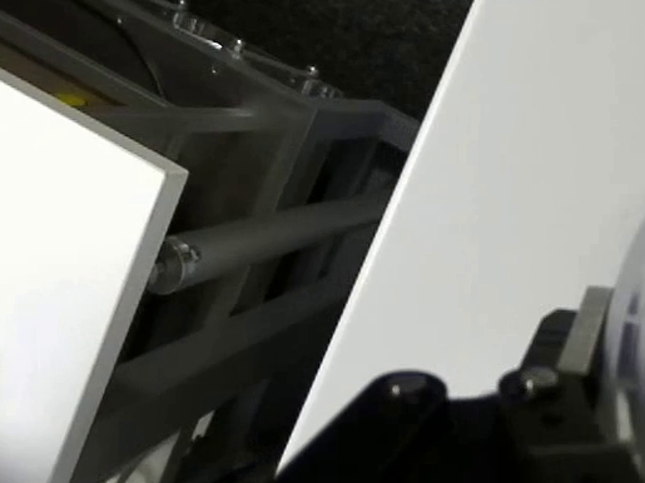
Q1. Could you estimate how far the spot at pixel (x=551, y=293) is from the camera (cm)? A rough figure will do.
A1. 30

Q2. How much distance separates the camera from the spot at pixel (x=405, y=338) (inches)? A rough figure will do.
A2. 13

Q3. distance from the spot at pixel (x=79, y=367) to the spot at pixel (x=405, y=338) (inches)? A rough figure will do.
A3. 13

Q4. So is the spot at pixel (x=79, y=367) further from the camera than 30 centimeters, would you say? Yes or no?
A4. Yes

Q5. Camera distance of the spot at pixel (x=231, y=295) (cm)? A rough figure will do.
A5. 108

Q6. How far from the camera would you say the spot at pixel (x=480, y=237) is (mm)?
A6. 307

